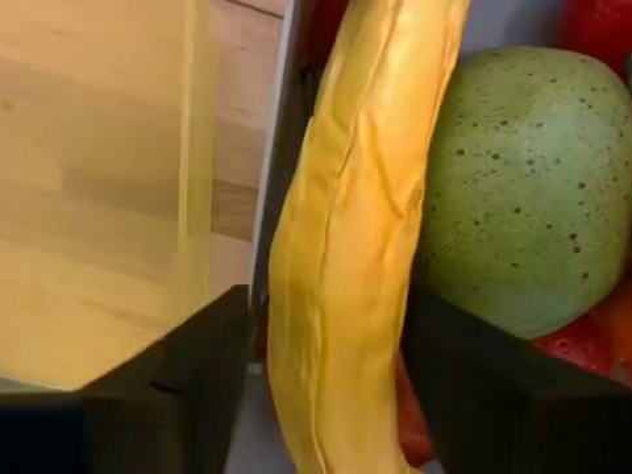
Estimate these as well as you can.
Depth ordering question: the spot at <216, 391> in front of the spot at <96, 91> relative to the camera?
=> Yes.
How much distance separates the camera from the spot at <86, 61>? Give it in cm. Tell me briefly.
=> The depth of the spot at <86, 61> is 14.5 cm.
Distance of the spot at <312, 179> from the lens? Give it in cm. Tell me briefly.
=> The spot at <312, 179> lies at roughly 8.7 cm from the camera.
